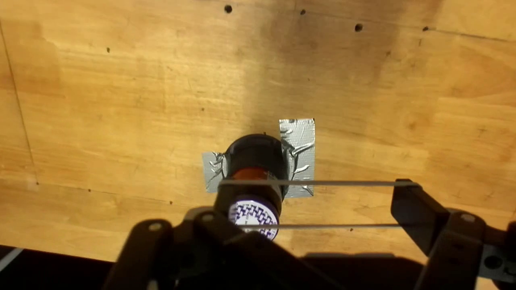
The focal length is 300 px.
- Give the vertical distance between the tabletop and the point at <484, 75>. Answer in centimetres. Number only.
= 0.0
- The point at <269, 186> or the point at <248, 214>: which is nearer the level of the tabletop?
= point at <269, 186>
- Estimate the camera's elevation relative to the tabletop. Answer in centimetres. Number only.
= 38.9
